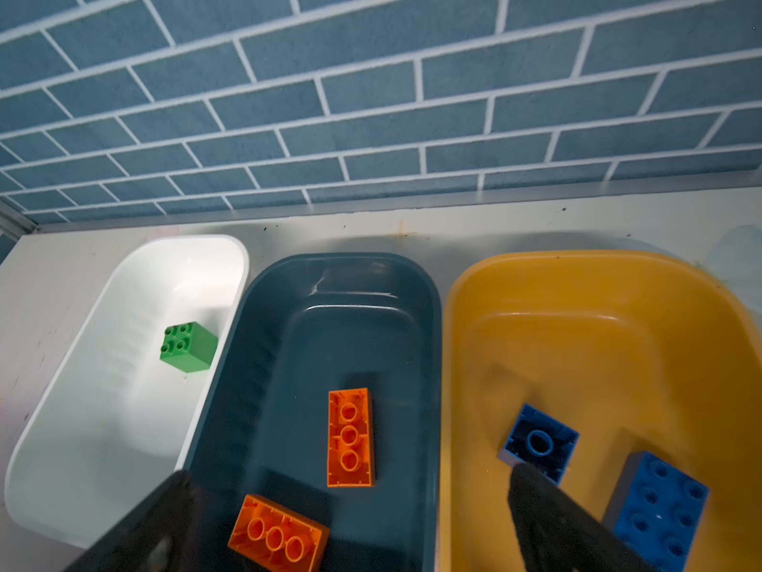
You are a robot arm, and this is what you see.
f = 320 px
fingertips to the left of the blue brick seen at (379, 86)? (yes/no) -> Yes.
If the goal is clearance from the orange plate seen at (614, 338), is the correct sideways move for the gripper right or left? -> left
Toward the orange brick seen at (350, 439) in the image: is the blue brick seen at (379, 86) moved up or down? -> down
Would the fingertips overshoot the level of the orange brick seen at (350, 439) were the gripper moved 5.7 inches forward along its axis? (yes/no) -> Yes.
